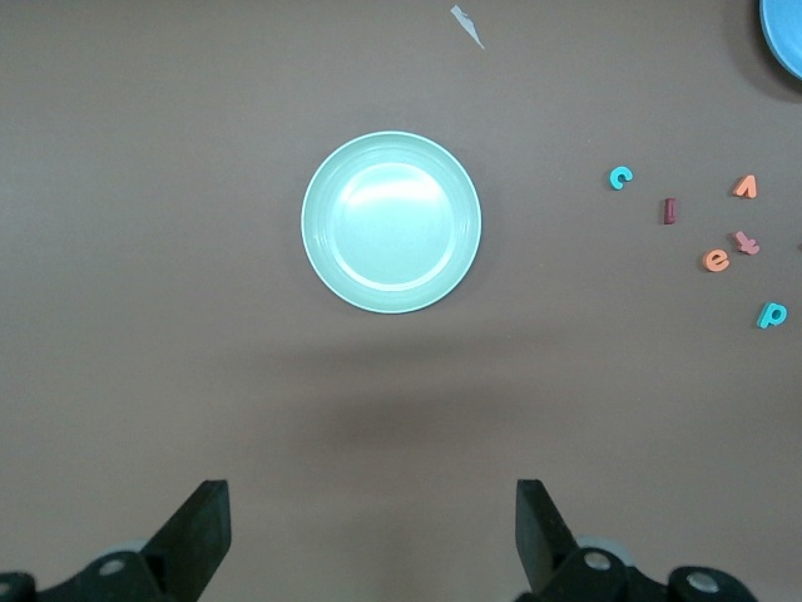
How far ahead of the fingertips, along the gripper's axis, is the plate @ (391, 216)?
1) 2 inches 2) 4 inches 3) 16 inches 4) 8 inches
Answer: 3
